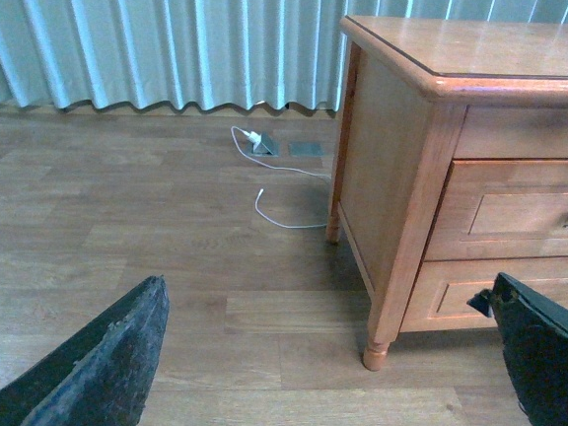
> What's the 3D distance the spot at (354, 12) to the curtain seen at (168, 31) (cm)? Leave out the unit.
71.5
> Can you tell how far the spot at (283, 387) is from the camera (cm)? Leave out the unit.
65.8
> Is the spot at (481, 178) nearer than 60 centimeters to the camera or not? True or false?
true
